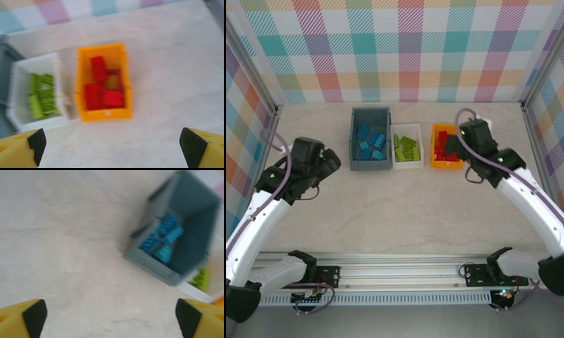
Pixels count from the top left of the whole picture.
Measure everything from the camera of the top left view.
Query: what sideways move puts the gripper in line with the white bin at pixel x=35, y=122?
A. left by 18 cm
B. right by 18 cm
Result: A.
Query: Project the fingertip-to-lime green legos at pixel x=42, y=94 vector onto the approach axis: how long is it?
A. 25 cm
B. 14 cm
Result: A.
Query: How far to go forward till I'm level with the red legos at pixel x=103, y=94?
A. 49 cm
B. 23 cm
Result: B.
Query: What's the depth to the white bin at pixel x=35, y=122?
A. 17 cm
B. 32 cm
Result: B.
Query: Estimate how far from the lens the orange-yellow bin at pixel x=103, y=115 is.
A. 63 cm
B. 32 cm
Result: B.
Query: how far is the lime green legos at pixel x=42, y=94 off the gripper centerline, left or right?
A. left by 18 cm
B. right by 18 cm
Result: A.
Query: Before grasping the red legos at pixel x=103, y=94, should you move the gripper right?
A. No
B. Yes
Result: A.
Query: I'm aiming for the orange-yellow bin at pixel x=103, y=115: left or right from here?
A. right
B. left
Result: B.
